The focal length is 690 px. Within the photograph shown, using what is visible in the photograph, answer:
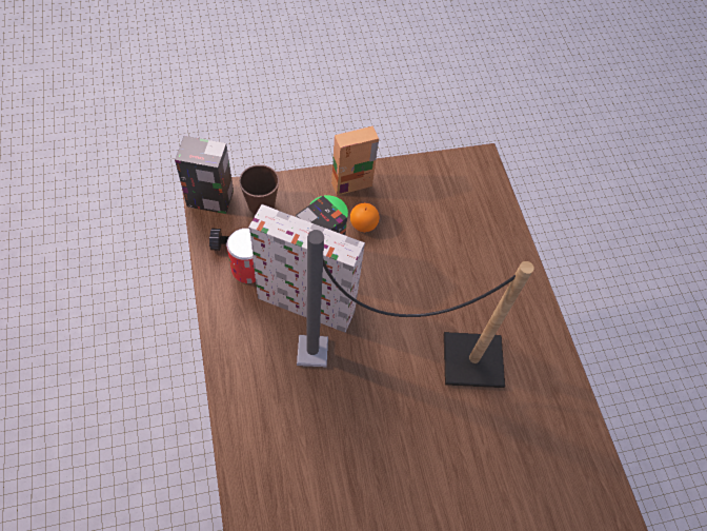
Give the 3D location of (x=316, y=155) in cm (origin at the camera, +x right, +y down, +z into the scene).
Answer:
(-15.2, -44.9, 280.6)

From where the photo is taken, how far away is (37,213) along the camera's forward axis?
2.589 m

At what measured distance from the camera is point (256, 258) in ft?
4.275

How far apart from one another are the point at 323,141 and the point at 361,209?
4.566 ft

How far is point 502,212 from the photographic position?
5.270 ft

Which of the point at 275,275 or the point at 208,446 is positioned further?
the point at 208,446

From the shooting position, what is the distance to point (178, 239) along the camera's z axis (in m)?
2.571

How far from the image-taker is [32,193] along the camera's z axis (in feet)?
8.631

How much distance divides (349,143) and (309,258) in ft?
1.563

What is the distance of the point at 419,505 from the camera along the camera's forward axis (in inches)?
49.97

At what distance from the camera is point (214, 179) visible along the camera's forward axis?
1.446 metres

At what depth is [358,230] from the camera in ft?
5.029

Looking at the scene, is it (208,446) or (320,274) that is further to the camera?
(208,446)

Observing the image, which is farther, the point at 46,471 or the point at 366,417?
the point at 46,471

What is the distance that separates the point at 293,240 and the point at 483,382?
1.624ft

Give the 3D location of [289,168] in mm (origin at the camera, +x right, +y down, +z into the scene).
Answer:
(-255, -392, 2766)

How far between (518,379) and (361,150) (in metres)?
0.587

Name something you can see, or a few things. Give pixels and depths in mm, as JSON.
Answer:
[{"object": "box", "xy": [204, 174], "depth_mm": 1435}, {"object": "can", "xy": [241, 256], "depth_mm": 1378}, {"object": "cup", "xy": [259, 185], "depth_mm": 1562}]
